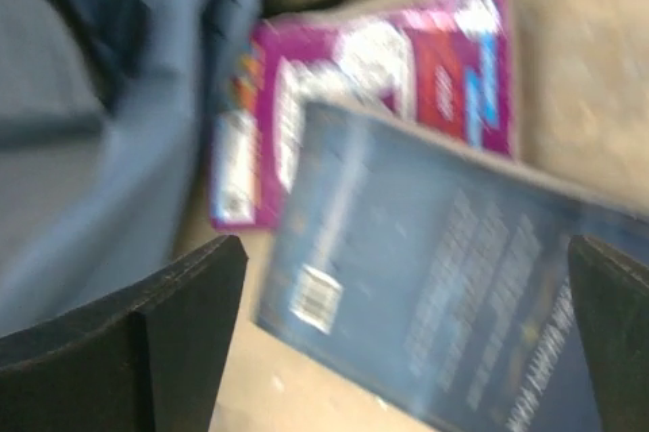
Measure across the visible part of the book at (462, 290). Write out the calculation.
Real span: about 14.3 cm
Endpoints: (415, 415), (512, 162)
Apparent span = sqrt((512 - 415)^2 + (415 - 162)^2) = 271 px
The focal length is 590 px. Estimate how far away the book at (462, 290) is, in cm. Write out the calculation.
Distance = focal length * real span / apparent span = 590 * 14.3 / 271 = 31.1 cm
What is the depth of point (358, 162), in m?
0.309
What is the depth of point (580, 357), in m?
0.273
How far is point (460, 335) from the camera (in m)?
0.295
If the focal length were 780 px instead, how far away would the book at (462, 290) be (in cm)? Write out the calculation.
Distance = focal length * real span / apparent span = 780 * 14.3 / 271 = 41.2 cm
